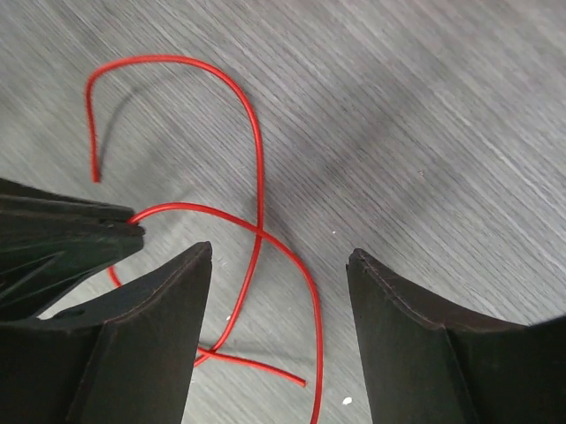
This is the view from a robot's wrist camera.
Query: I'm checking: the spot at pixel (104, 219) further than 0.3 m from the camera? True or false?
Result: False.
